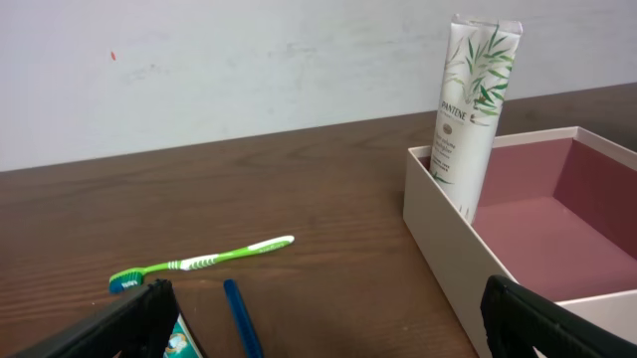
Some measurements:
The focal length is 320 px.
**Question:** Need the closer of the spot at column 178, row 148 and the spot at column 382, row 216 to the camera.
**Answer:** spot at column 382, row 216

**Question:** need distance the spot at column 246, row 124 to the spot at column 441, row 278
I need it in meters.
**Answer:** 0.439

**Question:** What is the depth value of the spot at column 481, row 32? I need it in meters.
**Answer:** 0.231

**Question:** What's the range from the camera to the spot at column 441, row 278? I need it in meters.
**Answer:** 0.284

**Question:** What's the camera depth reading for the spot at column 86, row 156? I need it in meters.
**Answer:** 0.574

